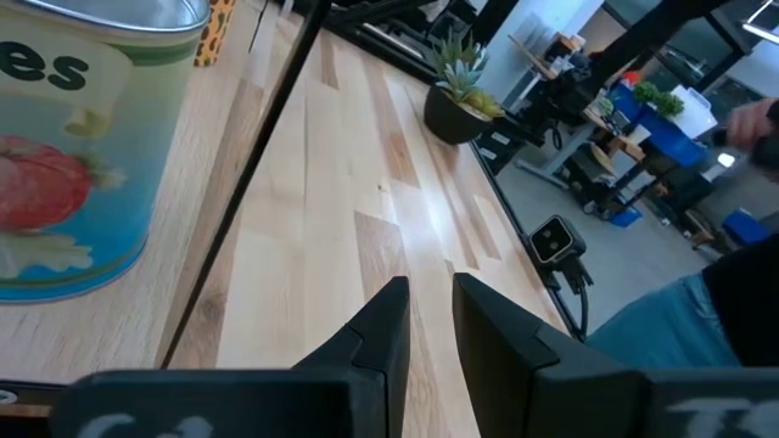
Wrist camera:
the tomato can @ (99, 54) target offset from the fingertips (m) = 0.072 left, then 0.061 up, then 0.007 back
